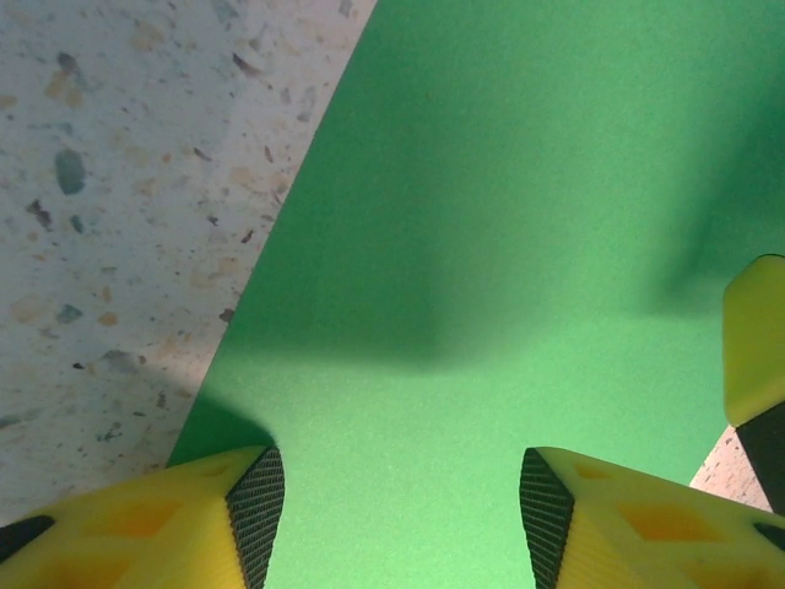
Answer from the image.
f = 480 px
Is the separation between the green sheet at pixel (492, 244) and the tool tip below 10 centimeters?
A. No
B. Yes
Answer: B
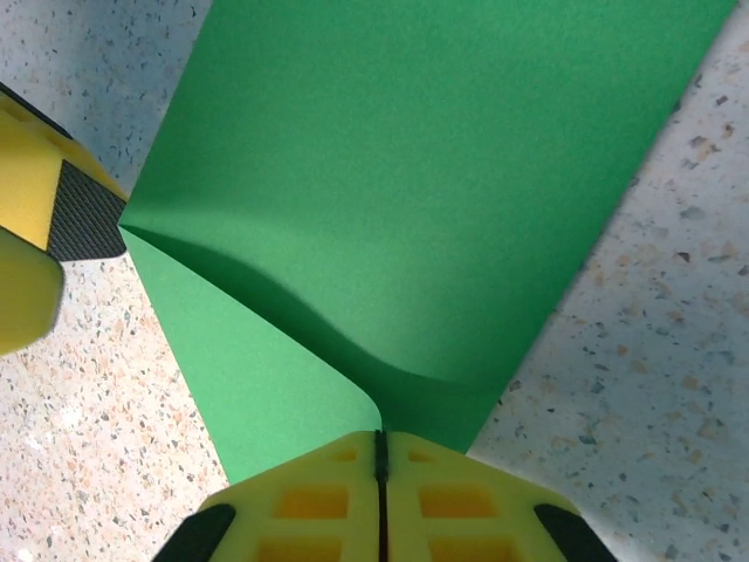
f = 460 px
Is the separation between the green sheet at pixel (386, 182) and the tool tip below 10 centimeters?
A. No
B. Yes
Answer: B
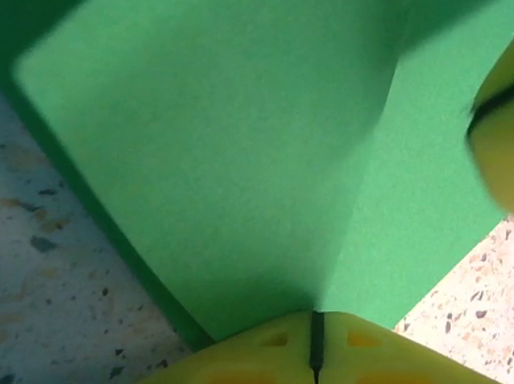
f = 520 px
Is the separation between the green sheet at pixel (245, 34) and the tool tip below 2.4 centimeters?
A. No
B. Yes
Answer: A
